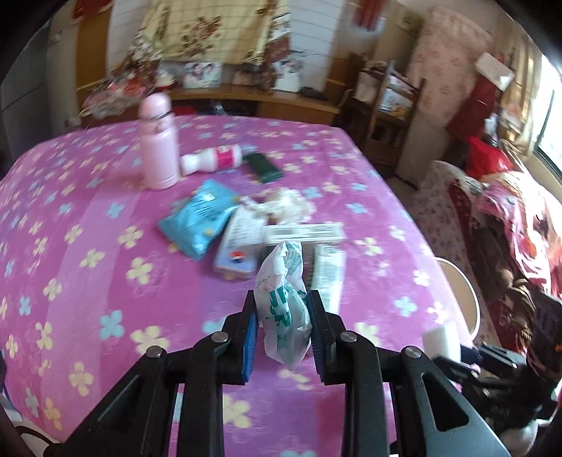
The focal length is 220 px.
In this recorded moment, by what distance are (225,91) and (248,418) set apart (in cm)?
152.2

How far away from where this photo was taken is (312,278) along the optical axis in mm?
224

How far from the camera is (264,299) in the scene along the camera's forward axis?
10.0cm

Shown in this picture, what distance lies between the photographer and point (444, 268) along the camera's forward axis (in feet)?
1.655

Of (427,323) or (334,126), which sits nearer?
(427,323)

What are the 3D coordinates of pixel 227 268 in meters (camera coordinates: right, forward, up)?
(-0.063, 0.250, -0.031)

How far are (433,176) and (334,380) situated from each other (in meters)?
1.120

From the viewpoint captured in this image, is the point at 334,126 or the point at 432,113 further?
the point at 334,126

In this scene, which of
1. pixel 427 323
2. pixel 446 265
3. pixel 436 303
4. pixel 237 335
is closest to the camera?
pixel 237 335

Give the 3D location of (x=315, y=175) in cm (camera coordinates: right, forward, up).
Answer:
(7.9, 46.1, 14.6)

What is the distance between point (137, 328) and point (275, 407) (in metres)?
0.171

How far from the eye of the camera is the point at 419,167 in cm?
143.2

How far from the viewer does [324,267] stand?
23.3cm

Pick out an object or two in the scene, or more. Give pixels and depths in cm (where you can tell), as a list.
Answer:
- flat white box (304, 232): 26.3 cm
- upright pink flask (158, 140): 27.2 cm
- crumpled white-and-green wrapper (283, 302): 9.5 cm
- toppled white bottle (211, 159): 36.7 cm
- pink flowered tablecloth (88, 210)
- teal packet (198, 217): 28.1 cm

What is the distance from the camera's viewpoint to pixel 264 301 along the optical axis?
10.0 centimetres

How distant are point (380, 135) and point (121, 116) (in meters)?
1.824

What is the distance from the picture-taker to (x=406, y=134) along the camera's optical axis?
4.168 ft

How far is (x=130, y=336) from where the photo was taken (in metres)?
0.181
